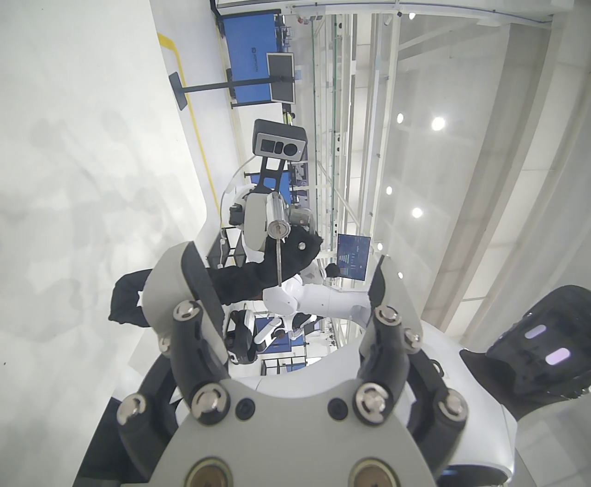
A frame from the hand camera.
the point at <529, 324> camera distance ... 0.37 metres
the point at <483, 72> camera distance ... 2.65 metres
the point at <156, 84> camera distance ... 0.45 metres
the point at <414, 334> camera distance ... 0.08 metres
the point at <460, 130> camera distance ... 3.12 metres
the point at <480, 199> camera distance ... 3.20 metres
